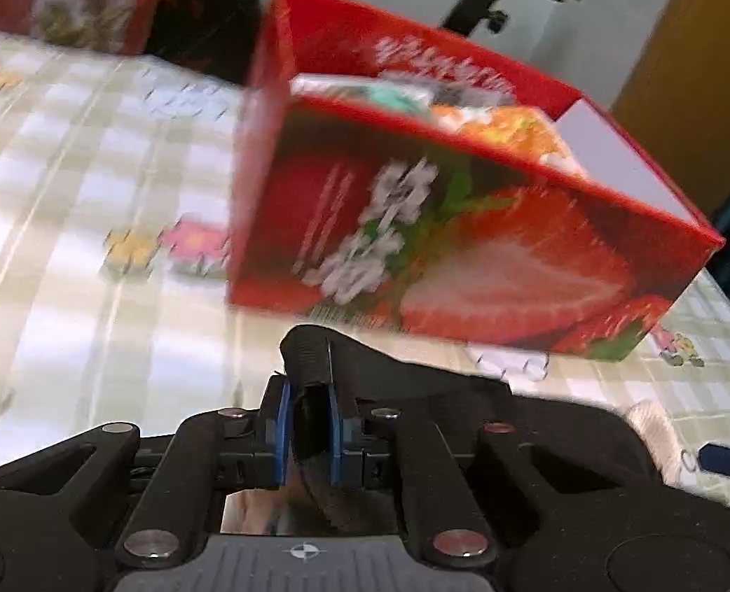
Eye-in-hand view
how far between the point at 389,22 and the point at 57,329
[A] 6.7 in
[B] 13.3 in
B
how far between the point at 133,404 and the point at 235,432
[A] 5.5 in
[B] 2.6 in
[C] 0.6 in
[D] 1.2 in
A
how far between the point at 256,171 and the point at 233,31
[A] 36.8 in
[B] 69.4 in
A
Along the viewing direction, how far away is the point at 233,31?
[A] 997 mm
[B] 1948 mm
A
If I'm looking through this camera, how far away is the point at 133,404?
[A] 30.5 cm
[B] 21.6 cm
B
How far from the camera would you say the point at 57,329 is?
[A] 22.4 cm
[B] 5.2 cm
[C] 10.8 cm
A
